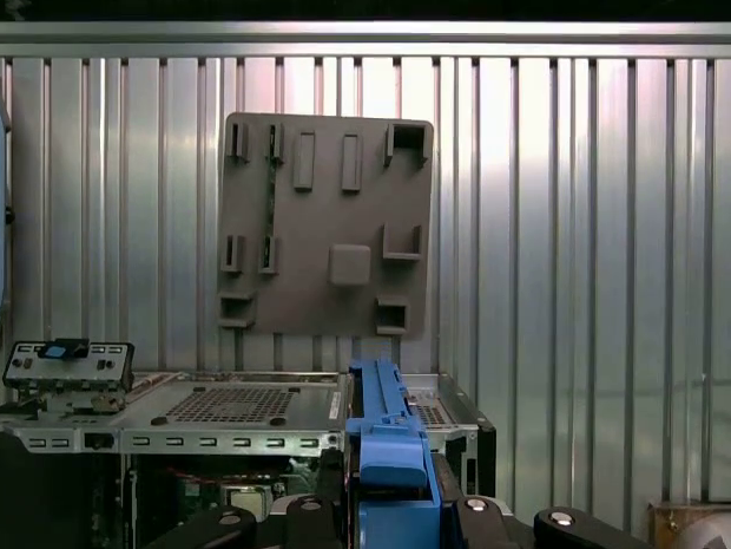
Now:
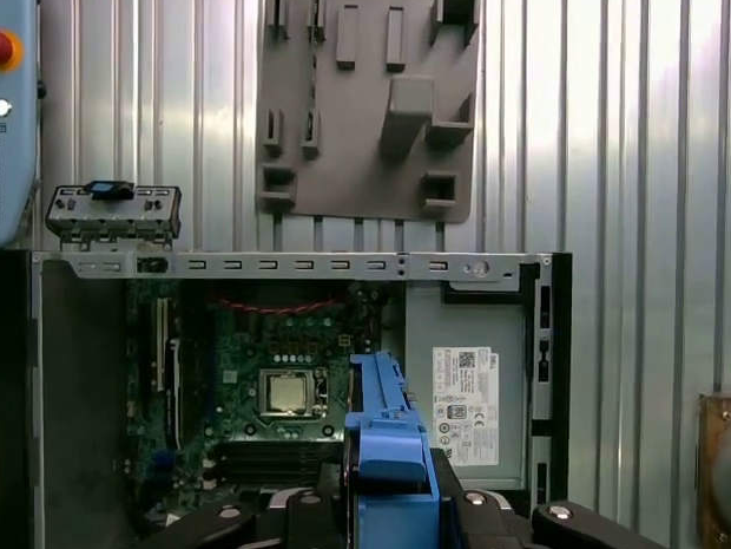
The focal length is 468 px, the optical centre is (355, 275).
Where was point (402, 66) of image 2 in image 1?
[357, 191]
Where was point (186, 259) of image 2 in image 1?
[131, 435]
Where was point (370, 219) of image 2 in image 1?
[328, 335]
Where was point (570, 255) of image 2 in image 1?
[493, 431]
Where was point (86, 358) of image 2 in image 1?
[47, 493]
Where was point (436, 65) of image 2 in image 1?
[391, 188]
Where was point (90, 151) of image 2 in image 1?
[58, 269]
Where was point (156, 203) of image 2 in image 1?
[108, 363]
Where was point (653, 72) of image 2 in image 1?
[602, 191]
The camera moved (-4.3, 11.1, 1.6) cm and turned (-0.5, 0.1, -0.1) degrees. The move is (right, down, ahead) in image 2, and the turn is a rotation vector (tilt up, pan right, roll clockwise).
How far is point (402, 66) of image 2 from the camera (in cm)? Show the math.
Same point in image 1: (357, 191)
Lens distortion: small
Corrected for the turn = (357, 191) rotated by (0.5, -0.1, 0.1) degrees = (356, 187)
Shift in y = 187 - 66 = 121 px
Pixels from centre = 187 - 275 = -88 px
Depth = (focal length * move down - pixels from centre * move ahead) / shift = (468 * 11.1 - (-88) * 1.6) / 121 = (5194.8 - (-140.8)) / 121 = 5335.6 / 121 = 44.1 cm
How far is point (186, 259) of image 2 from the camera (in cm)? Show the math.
Same point in image 1: (131, 435)
Lens distortion: small
Corrected for the turn = (131, 435) rotated by (0.5, -0.1, 0.1) degrees = (130, 430)
Shift in y = 430 - 259 = 171 px
Pixels from centre = 430 - 275 = 155 px
Depth = (focal length * move down - pixels from centre * move ahead) / shift = (468 * 11.1 - 155 * 1.6) / 171 = (5194.8 - 248) / 171 = 4946.8 / 171 = 28.9 cm
